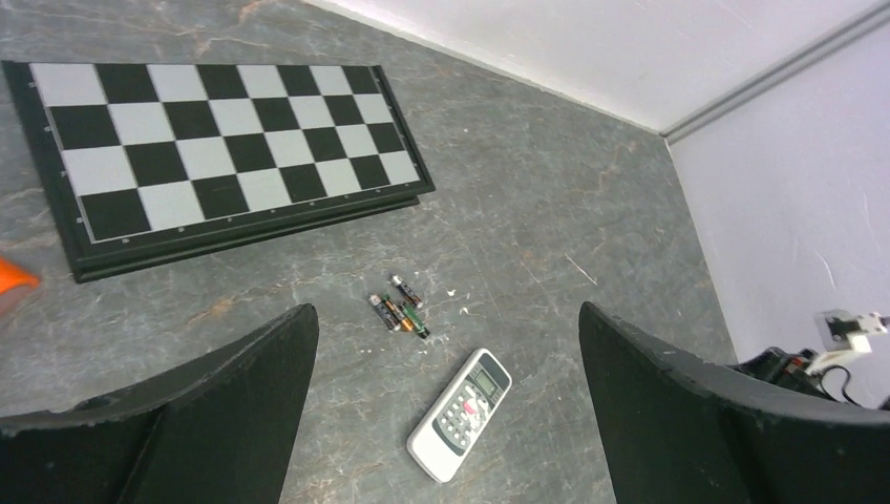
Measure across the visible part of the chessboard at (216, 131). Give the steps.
Actual size ≈ 31.5 cm
Edge pixels: (38, 173), (391, 91)
Size in the image = √((391 − 38)² + (173 − 91)²) = 362 px
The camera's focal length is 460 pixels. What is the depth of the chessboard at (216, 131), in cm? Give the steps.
Distance = focal length × actual size ÷ size in the image = 460 × 31.5 ÷ 362 = 40.0 cm
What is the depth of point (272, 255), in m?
0.41
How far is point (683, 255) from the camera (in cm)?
81.8
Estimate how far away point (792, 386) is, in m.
0.45
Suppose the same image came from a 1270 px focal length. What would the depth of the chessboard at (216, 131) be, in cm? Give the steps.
Distance = focal length × actual size ÷ size in the image = 1270 × 31.5 ÷ 362 = 110.5 cm
